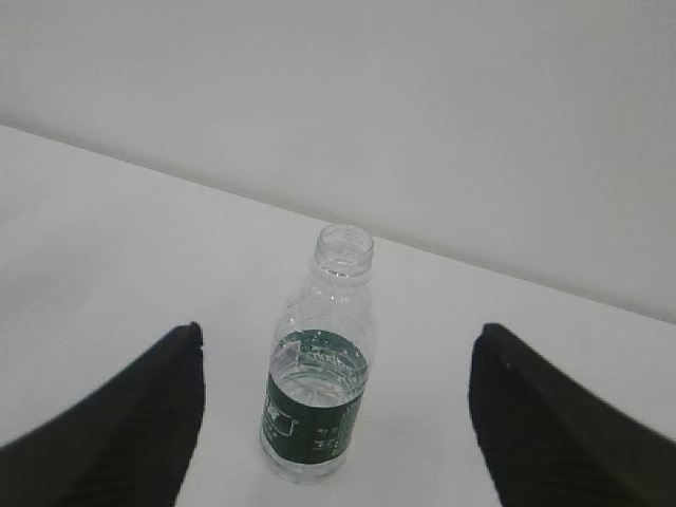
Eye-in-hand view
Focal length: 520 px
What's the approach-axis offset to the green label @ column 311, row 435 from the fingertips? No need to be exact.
About 5 in along the axis.

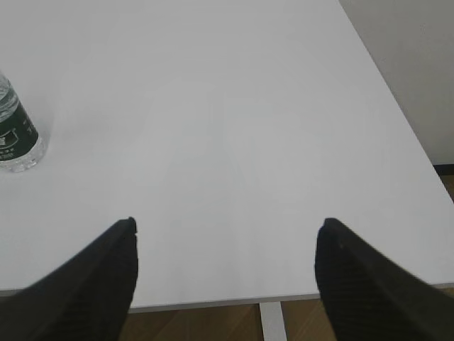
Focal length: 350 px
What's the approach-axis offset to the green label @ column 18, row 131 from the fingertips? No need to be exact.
About 10 in along the axis.

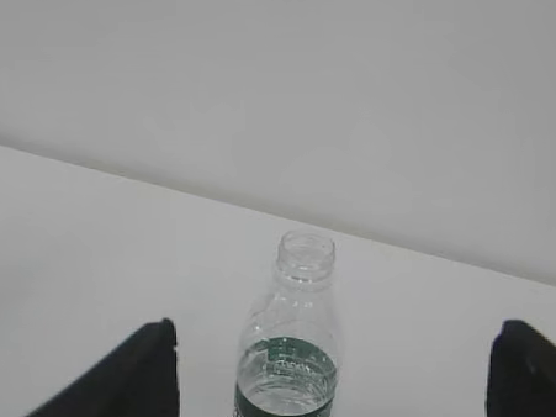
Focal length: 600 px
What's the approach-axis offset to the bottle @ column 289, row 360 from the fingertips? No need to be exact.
About 6 in along the axis.

